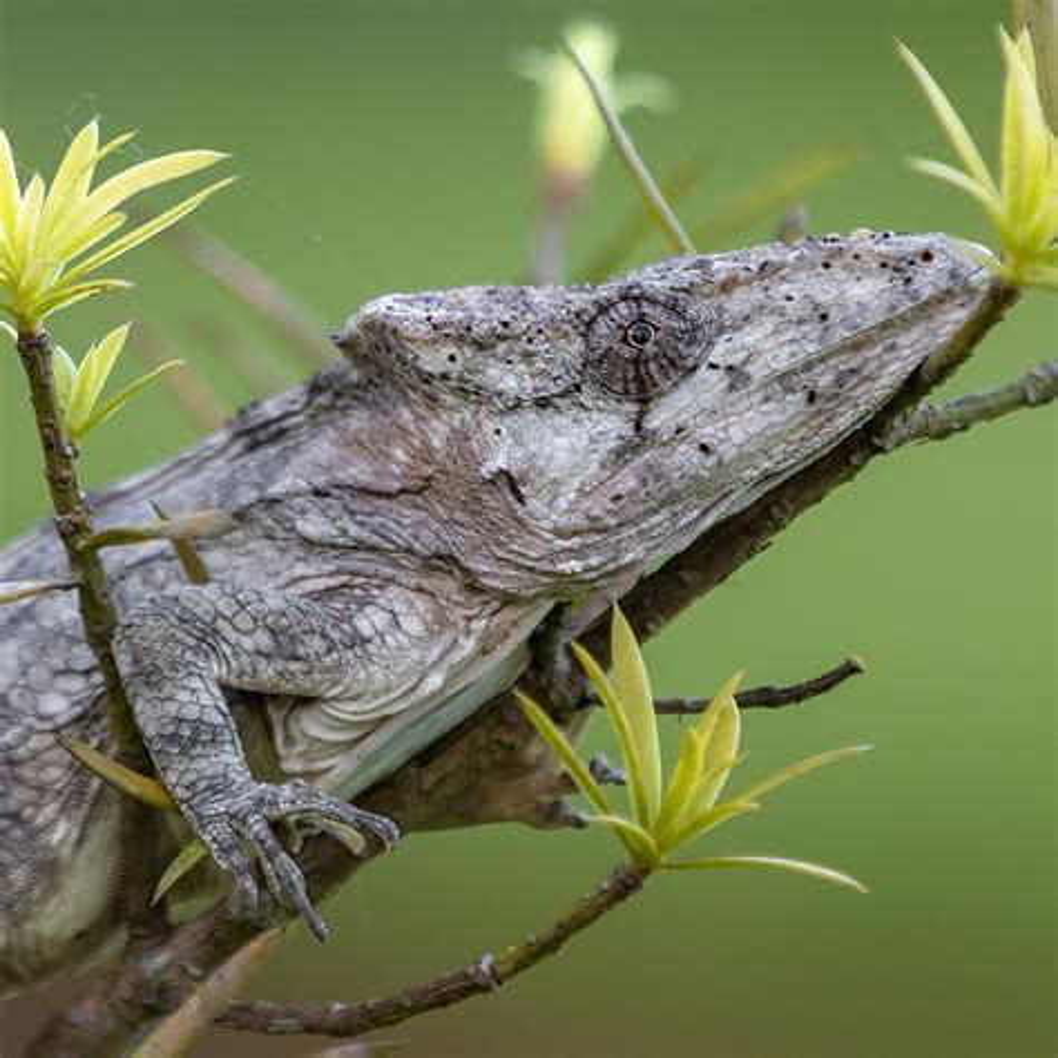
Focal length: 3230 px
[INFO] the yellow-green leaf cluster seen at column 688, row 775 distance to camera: 24.4 centimetres.
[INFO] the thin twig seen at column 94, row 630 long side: 4.7 centimetres.
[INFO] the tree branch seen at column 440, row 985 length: 3.6 centimetres.
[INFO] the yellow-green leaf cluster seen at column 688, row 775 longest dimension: 3.0 centimetres.
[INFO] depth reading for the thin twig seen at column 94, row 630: 25.1 centimetres.
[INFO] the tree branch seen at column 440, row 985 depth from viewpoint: 25.7 centimetres.
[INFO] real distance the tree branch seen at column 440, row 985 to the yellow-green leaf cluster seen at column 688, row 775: 2.9 centimetres.
